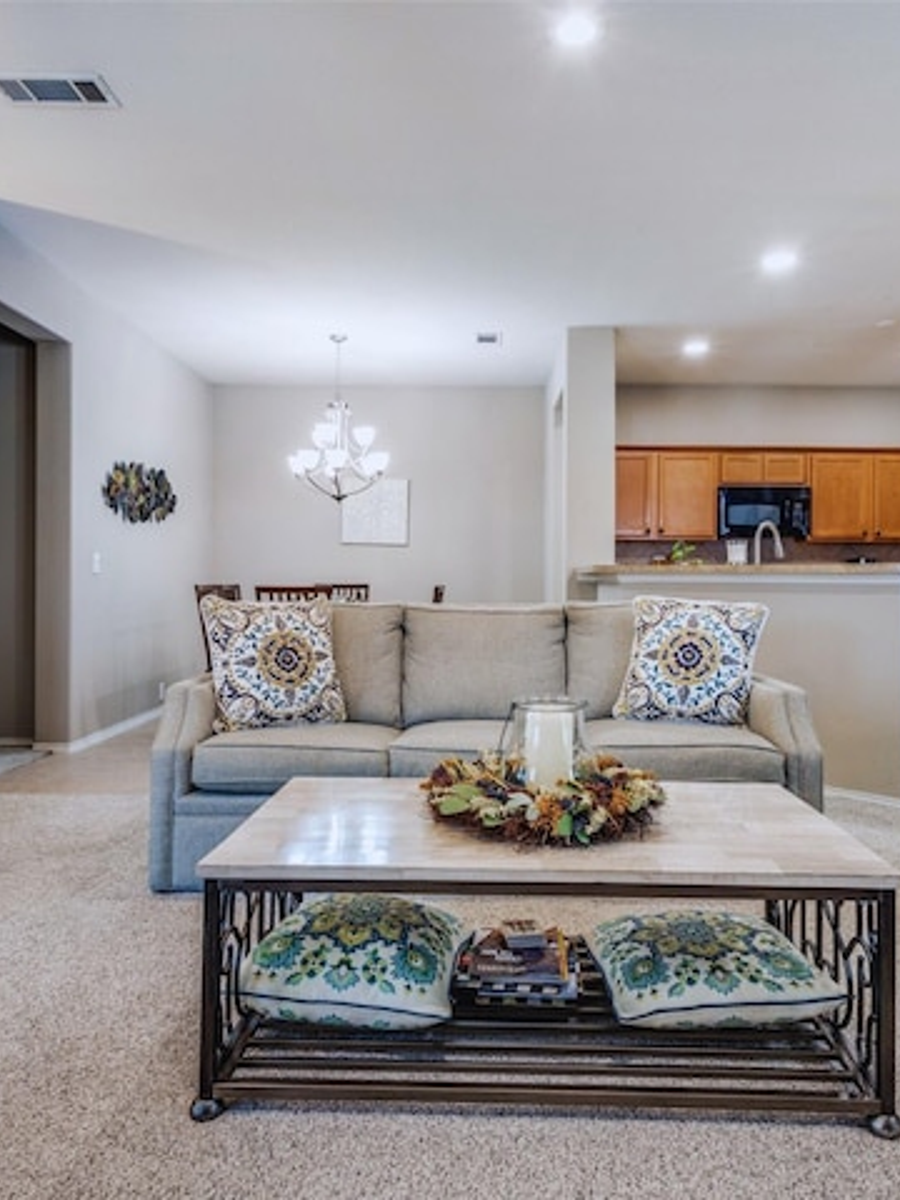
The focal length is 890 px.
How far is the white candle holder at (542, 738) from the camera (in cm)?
197.3
